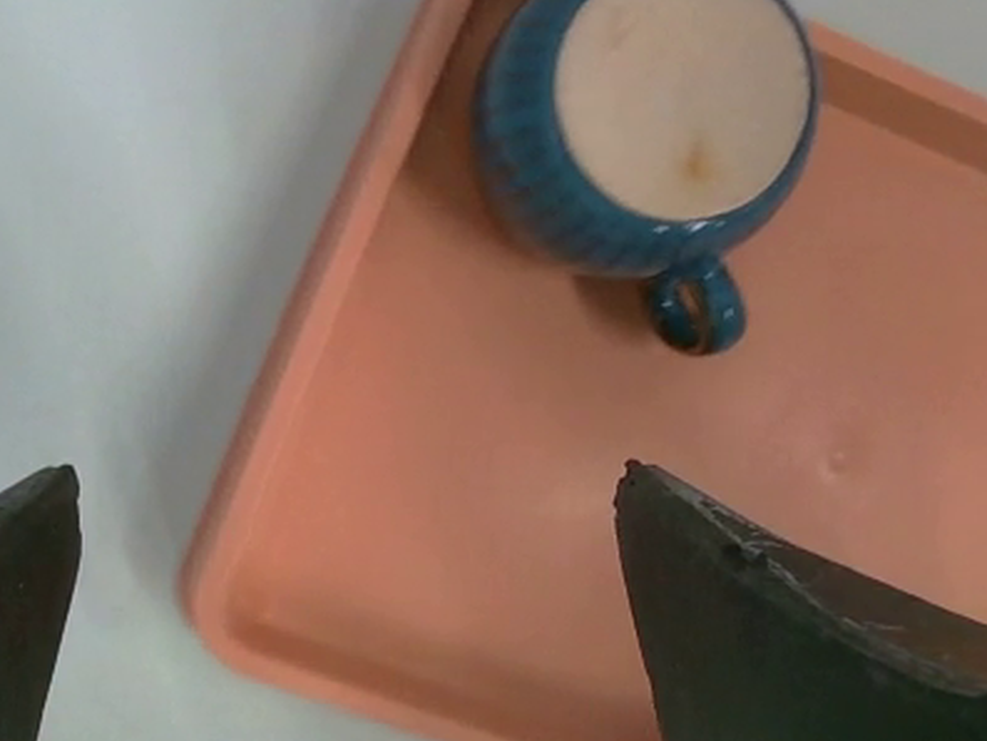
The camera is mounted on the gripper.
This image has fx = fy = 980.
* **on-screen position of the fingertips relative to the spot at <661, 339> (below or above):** below
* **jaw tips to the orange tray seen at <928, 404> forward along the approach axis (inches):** 4
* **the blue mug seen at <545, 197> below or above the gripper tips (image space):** above
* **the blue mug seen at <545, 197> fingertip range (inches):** 4
